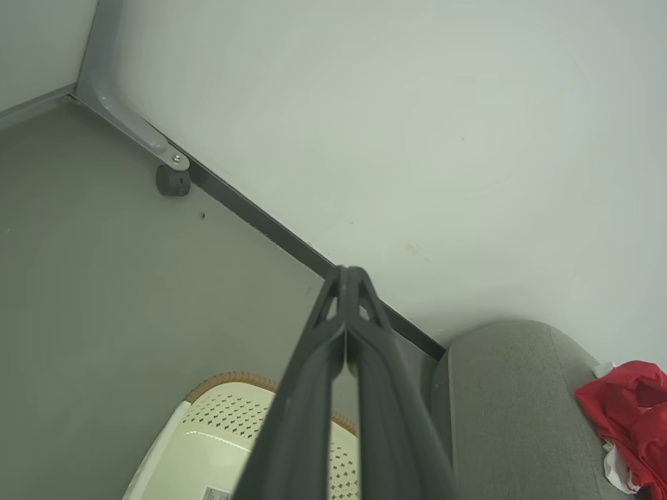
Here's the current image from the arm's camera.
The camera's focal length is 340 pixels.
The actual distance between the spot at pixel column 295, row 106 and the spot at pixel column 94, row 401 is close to 50.3 centimeters.
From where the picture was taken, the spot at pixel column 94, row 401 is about 40.5 centimeters away.
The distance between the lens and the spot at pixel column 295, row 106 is 56.1 centimeters.
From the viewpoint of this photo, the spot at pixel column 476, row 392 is 62.6 centimeters away.
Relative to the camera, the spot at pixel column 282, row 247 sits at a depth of 74.1 centimeters.
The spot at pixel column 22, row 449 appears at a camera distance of 34.1 centimeters.
